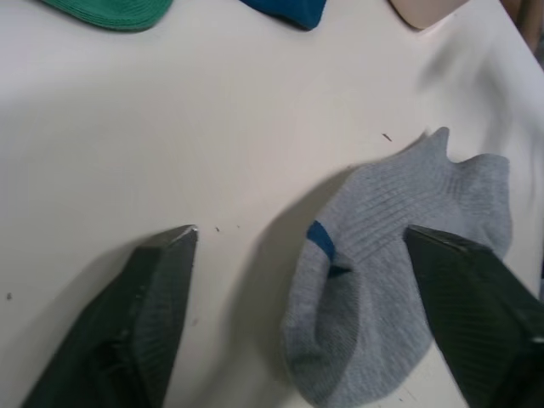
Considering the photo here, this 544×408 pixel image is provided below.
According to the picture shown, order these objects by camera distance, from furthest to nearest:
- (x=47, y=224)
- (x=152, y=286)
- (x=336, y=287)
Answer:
(x=336, y=287)
(x=47, y=224)
(x=152, y=286)

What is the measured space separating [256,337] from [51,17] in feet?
0.386

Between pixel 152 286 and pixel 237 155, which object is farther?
pixel 237 155

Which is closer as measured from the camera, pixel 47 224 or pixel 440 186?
pixel 47 224

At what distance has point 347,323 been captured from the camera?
0.363 feet

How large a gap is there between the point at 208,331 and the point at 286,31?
15.2 cm

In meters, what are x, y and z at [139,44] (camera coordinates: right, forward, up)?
(-0.047, 0.118, 0.056)

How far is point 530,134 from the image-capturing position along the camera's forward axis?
14.93 inches

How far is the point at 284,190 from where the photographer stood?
13.7 cm

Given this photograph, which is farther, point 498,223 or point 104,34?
point 498,223

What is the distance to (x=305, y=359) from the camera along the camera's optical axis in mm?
102

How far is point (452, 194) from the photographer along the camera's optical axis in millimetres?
191

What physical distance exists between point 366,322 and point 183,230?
0.069m

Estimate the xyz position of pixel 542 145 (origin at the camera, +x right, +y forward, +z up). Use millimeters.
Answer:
(319, 388, 67)

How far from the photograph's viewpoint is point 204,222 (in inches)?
4.48

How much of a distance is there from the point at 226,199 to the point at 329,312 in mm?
54

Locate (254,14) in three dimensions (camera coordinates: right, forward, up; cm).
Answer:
(-0.9, 16.5, 9.4)

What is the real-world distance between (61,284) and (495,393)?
10.2cm

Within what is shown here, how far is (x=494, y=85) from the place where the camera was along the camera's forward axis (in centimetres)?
36.8

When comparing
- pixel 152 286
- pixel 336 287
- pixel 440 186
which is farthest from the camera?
pixel 440 186

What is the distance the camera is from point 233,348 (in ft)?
0.335

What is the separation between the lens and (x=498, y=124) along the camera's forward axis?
32.9 centimetres

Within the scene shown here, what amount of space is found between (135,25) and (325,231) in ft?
0.311
